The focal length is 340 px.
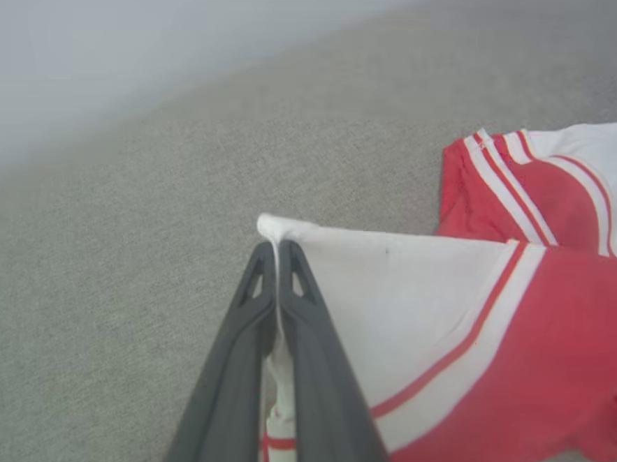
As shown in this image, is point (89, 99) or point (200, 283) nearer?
point (200, 283)

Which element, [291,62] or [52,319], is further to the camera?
[291,62]

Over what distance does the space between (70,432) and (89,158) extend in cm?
24.2

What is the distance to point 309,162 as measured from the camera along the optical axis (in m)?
0.28

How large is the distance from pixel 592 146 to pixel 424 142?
4.46 inches

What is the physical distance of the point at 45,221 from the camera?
29.0 cm

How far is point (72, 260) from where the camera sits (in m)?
0.26

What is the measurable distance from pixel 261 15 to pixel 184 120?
23.9 cm

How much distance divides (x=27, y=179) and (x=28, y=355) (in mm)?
190

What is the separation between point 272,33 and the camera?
1.611ft

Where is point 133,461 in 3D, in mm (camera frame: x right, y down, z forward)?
(-104, 137, 197)

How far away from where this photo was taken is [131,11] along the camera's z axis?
1.281 feet

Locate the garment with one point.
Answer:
(478, 320)

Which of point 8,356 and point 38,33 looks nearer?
point 8,356

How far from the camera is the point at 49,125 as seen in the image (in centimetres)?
45.1

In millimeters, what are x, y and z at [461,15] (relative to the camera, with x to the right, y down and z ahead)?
(160, -226, 356)

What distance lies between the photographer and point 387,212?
0.25 m

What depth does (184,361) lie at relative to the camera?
0.22m
